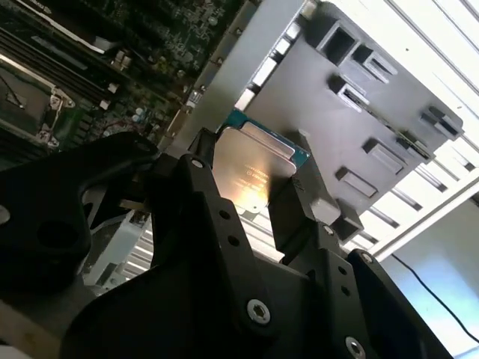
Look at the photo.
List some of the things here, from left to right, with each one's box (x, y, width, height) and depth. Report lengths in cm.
green motherboard: [0, 0, 246, 151], 22.5 cm
black RAM module: [0, 8, 123, 97], 27.8 cm

